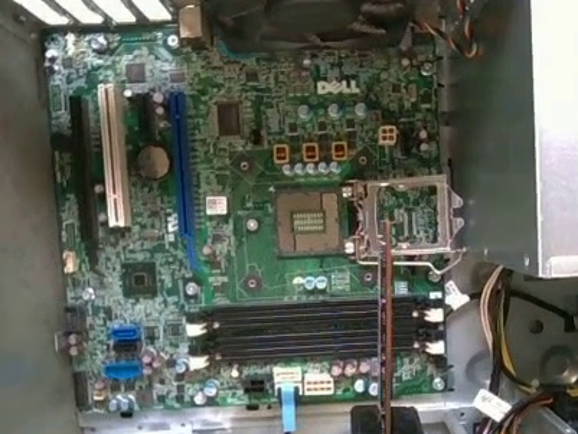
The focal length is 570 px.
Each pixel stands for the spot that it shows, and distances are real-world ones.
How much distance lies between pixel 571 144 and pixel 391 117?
0.16 metres

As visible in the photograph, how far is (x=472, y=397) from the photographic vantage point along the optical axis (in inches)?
14.66

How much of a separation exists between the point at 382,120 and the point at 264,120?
0.07m

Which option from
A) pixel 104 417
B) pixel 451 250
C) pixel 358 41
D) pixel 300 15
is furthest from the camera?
pixel 104 417

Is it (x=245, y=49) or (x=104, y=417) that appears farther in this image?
(x=104, y=417)

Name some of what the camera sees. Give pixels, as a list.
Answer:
- ram (382,313)

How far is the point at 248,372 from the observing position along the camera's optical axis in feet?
1.22

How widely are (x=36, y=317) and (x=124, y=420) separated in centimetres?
9.5

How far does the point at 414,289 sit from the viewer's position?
365 mm

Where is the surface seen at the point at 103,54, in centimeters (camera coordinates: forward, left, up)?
(37.7, 11.5, 10.1)

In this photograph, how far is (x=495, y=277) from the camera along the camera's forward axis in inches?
13.85

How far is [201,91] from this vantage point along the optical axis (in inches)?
14.74

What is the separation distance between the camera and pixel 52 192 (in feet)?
1.24

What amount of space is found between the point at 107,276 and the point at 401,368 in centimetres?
20.1

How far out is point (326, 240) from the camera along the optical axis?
1.202 ft

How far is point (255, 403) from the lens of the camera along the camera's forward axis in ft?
1.22

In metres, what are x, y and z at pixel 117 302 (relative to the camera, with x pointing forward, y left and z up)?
(0.378, 0.111, -0.056)

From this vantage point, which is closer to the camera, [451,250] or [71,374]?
[451,250]
